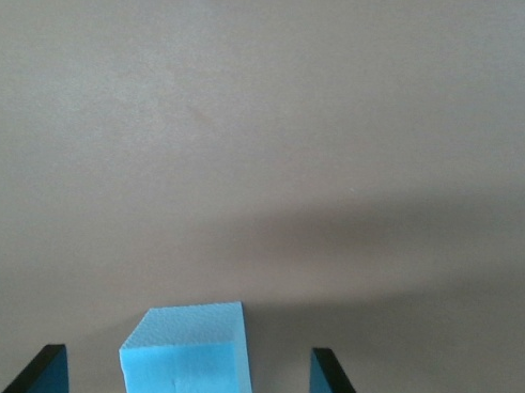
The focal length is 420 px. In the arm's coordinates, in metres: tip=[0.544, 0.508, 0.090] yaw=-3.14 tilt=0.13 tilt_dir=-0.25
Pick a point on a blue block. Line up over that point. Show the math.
Blue block: pixel (187, 380)
Where the gripper would land: (220, 289)
Offset right in the picture ≈ -0.009 m
Offset up in the picture ≈ -0.027 m
Picture right, in the arm's axes = (cos(yaw), sin(yaw)) = (cos(-3.14), sin(-3.14)) = (-1.000, -0.002)
Picture up, in the arm's axes = (-sin(yaw), cos(yaw)) = (0.002, -1.000)
Move = offset right · picture right + offset up · picture up = -0.009 · (-1.000, -0.002) + (-0.027) · (0.002, -1.000) = (0.009, 0.027) m
Target = tip + move = (0.544, 0.508) + (0.009, 0.027) = (0.553, 0.535) m
Length of the move = √(0.009² + 0.027²) = 0.028 m
Lined up before moving (within 0.02 m)? 0.028 ≥ 0.02, so no
